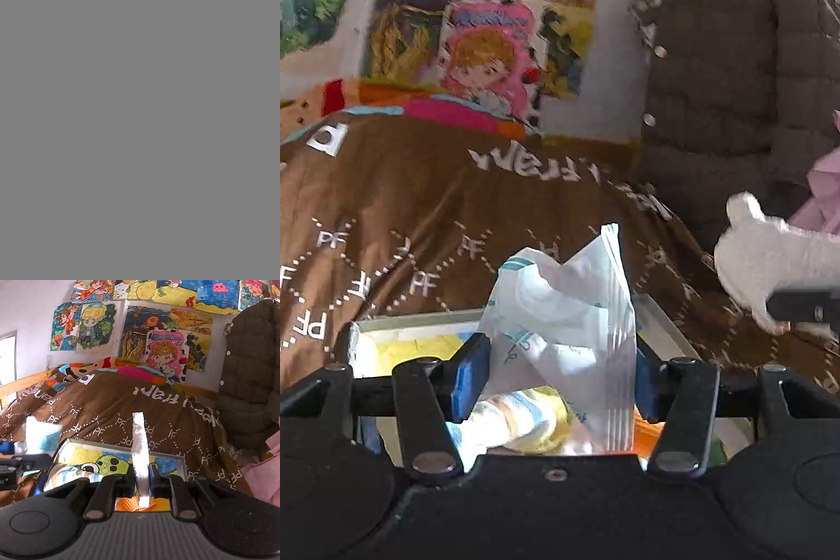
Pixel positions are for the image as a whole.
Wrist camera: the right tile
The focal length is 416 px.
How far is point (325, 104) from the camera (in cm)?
74.6
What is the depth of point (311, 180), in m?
0.432
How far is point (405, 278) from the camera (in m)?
0.433
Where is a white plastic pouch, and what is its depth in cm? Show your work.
Location: (571, 322)
Edge pixels: (492, 346), (635, 337)
Size in pixels = sqrt((635 - 492)^2 + (346 - 337)^2) = 143 px
Real size ≈ 4.9 cm
Distance = focal length * real size / size in pixels = 416 * 4.9 / 143 = 14.3 cm
